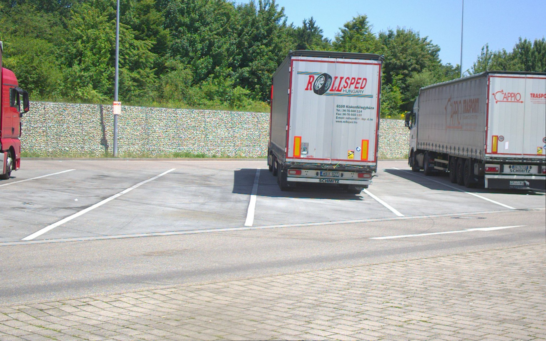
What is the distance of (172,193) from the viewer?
26.2 meters

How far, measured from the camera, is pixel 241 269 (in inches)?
465

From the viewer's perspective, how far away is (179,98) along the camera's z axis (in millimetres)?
53793

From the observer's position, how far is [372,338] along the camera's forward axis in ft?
23.6

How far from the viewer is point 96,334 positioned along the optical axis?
721cm

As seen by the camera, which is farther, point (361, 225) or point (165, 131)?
point (165, 131)

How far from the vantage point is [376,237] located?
16549mm

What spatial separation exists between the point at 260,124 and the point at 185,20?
762 cm

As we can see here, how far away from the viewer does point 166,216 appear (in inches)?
788

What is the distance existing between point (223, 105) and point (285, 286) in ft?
155

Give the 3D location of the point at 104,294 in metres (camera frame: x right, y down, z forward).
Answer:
(-1.63, 1.25, 9.57)

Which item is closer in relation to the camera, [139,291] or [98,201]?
[139,291]

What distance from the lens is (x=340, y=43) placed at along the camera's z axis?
7141cm

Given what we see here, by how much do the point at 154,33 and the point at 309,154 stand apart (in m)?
31.8

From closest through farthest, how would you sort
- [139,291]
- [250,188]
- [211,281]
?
[139,291] < [211,281] < [250,188]

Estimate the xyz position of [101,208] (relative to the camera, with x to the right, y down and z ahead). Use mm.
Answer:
(-3696, 893, 21265)

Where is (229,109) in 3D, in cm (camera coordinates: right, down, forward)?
(-233, -316, 5413)

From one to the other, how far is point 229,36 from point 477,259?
46.7 m

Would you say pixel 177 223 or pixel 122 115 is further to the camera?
pixel 122 115

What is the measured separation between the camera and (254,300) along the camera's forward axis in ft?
29.0

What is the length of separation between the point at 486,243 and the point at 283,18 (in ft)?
156

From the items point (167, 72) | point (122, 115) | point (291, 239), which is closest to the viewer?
point (291, 239)

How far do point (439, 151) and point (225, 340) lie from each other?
120 ft
